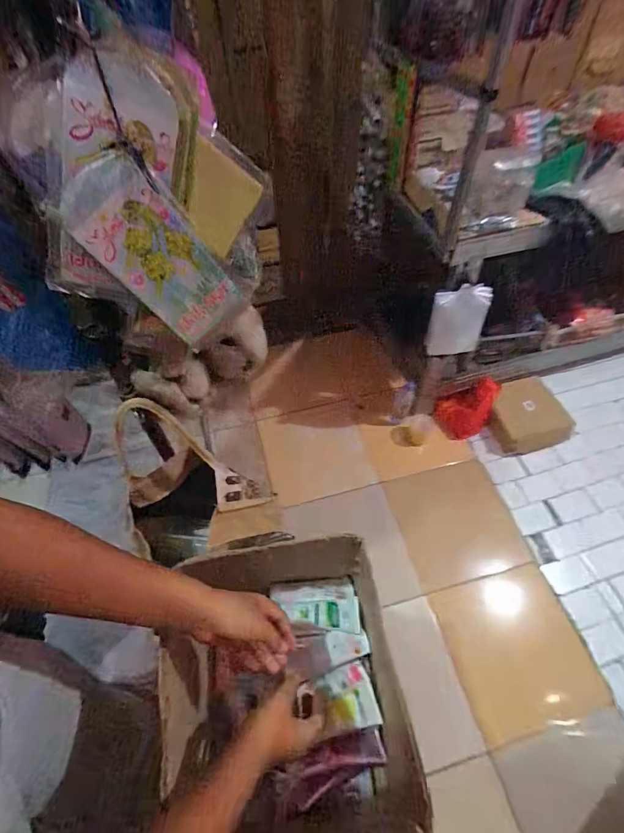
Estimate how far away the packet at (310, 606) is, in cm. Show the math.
Edge pixels: (270, 599), (357, 596)
Physical span ≈ 15.9 cm
Span in pixels = √((357 − 270)² + (599 − 596)²) = 87 px
Focal length ≈ 400 px
Distance = focal length × physical span ÷ span in pixels = 400 × 15.9 ÷ 87 = 73.1 cm
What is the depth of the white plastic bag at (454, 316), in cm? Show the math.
Edge pixels: (464, 284), (464, 353)
Physical span ≈ 20.8 cm
Span in pixels = 353 − 284 = 69 px
Distance = focal length × physical span ÷ span in pixels = 400 × 20.8 ÷ 69 = 120.6 cm
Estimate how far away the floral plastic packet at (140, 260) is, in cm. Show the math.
Edge pixels: (78, 171), (219, 325)
Physical span ≈ 21.0 cm
Span in pixels = √((219 − 78)² + (325 − 171)²) = 209 px
Distance = focal length × physical span ÷ span in pixels = 400 × 21.0 ÷ 209 = 40.2 cm
